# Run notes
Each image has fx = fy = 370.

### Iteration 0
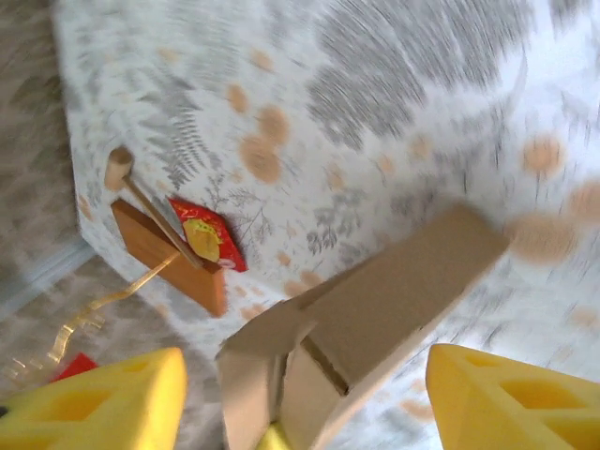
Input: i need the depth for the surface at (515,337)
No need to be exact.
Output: 28 centimeters

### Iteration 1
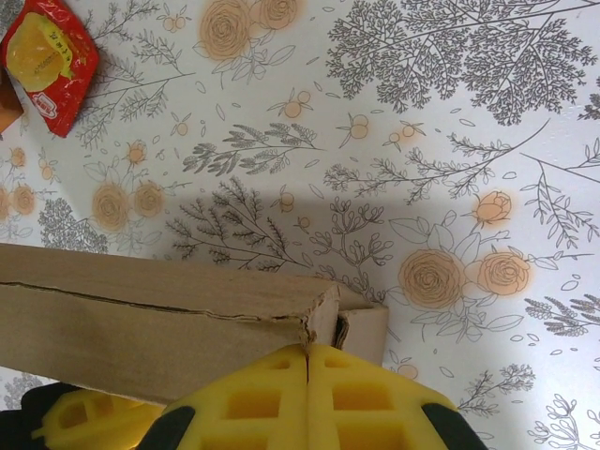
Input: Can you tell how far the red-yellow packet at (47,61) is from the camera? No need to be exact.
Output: 29 centimeters
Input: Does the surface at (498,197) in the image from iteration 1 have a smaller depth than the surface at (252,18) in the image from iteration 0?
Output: yes
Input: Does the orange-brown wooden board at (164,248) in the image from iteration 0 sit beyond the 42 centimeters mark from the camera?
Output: yes
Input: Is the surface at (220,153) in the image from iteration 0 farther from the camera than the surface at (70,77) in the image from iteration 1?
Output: yes
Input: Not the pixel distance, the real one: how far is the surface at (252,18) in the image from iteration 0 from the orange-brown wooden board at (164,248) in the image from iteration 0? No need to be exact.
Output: 37 centimeters
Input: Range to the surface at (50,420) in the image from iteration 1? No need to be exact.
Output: 15 centimeters
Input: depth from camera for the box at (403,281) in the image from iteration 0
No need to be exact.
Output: 19 centimeters
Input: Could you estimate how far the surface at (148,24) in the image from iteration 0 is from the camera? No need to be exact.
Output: 31 centimeters
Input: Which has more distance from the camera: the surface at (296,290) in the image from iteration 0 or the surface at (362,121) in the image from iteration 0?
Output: the surface at (296,290) in the image from iteration 0
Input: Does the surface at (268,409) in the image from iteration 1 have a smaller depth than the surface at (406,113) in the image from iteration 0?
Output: yes
